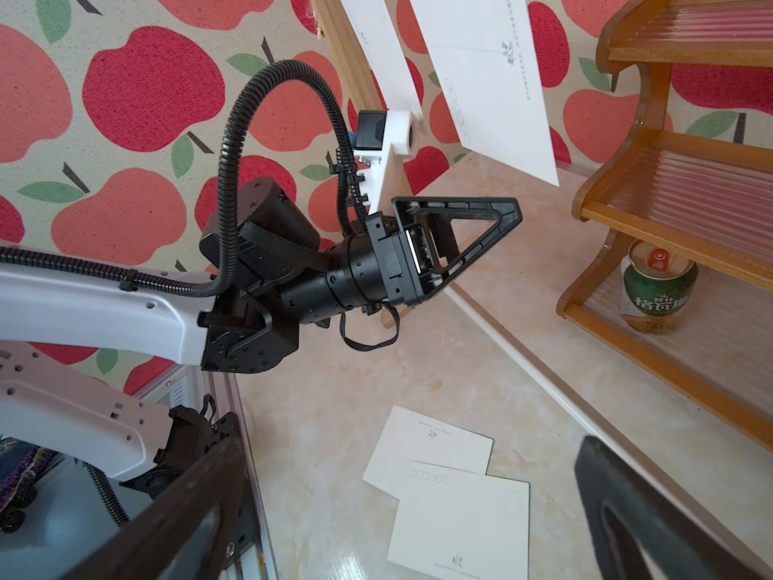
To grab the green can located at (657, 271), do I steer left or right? right
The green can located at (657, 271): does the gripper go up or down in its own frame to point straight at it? down
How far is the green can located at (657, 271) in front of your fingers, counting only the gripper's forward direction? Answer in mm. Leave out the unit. 238
